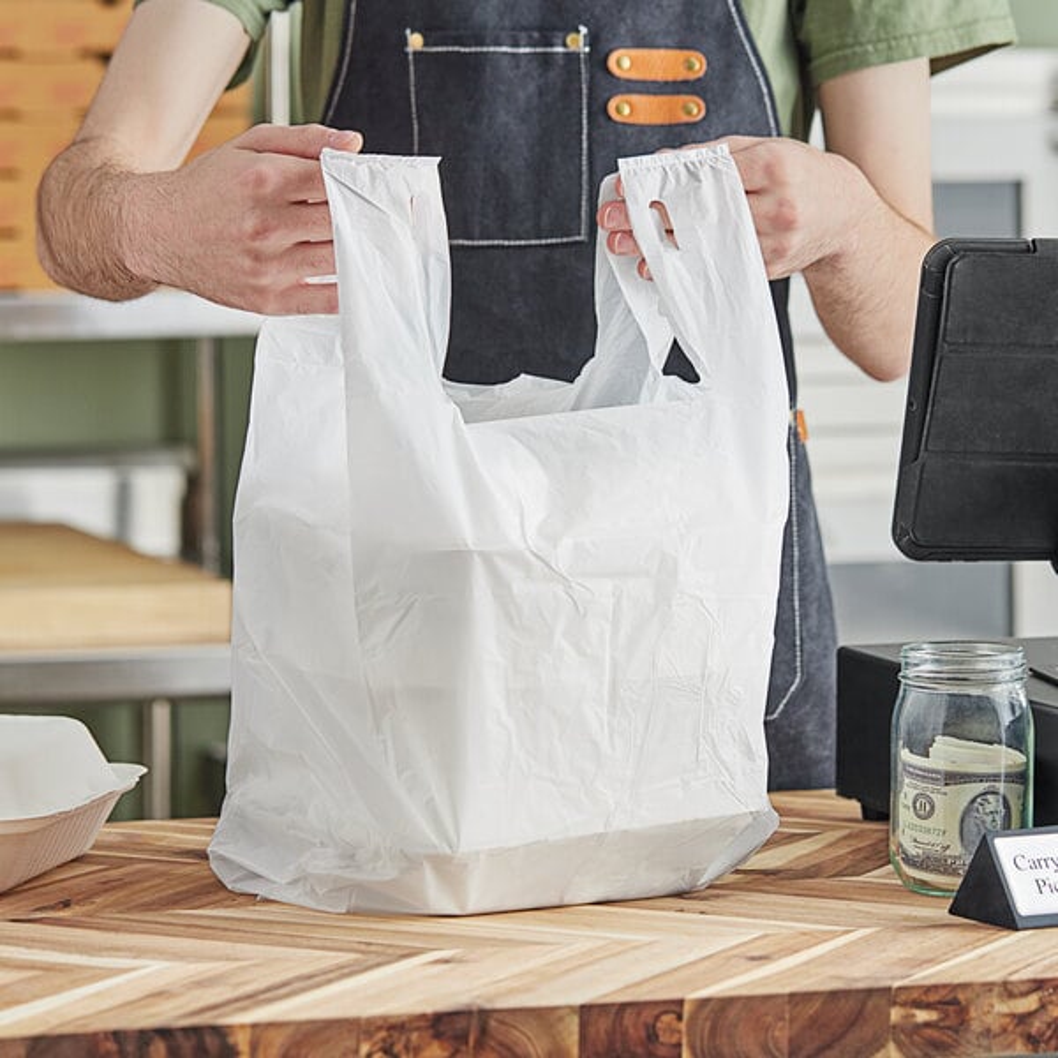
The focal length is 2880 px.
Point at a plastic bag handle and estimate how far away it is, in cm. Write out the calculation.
Location: (390, 272)
Endpoints: (378, 156), (406, 399)
Size in pixels = √((406 − 378)² + (399 − 156)²) = 245 px
True size ≈ 15.8 cm
Distance from the camera = focal length × true size ÷ size in pixels = 2880 × 15.8 ÷ 245 = 185.7 cm
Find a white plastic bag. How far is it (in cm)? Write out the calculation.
Location: (506, 577)
Endpoints: (422, 910), (623, 164)
Size in pixels = √((623 − 422)² + (910 − 164)²) = 773 px
True size ≈ 50.5 cm
Distance from the camera = focal length × true size ÷ size in pixels = 2880 × 50.5 ÷ 773 = 188.2 cm
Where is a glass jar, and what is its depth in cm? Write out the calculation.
Location: (956, 759)
Endpoints: (933, 893), (977, 644)
Size in pixels = √((977 − 933)² + (893 − 644)²) = 253 px
True size ≈ 17.0 cm
Distance from the camera = focal length × true size ÷ size in pixels = 2880 × 17.0 ÷ 253 = 193.5 cm
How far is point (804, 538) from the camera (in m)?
2.69
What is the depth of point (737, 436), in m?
1.93
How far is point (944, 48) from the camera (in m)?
2.61
